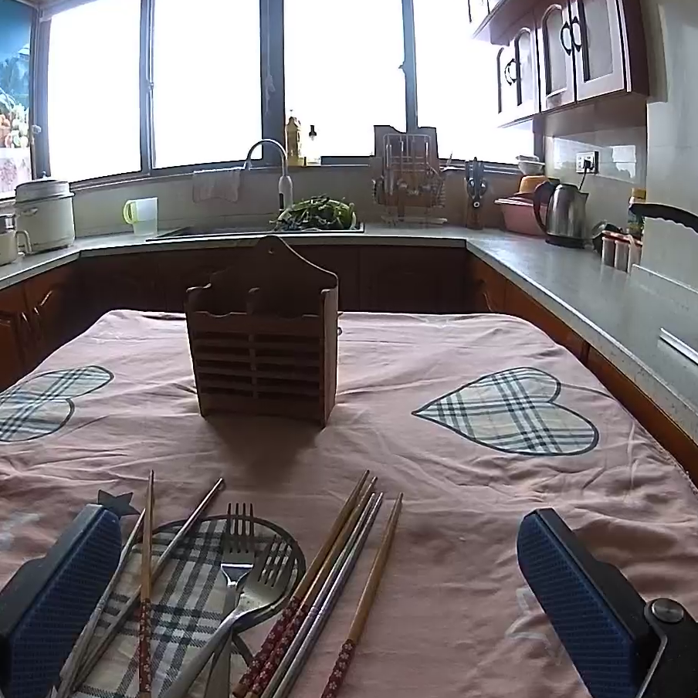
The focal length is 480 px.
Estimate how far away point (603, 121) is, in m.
1.238
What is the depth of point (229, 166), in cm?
216.6
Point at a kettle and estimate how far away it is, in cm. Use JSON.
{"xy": [566, 199], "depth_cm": 142.1}
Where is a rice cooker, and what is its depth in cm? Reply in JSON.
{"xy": [42, 203], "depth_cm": 161.5}
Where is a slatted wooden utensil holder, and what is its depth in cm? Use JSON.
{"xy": [261, 325], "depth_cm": 46.5}
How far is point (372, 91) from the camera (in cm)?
200.7
